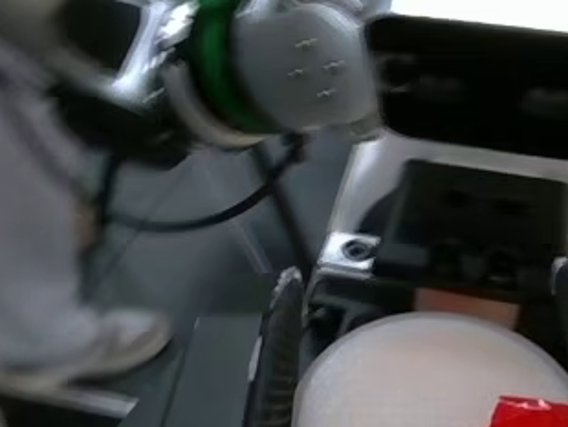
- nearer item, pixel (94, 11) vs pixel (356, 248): Pixel (356, 248).
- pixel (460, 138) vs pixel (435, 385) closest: Pixel (435, 385).
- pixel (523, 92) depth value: 11.5 centimeters.
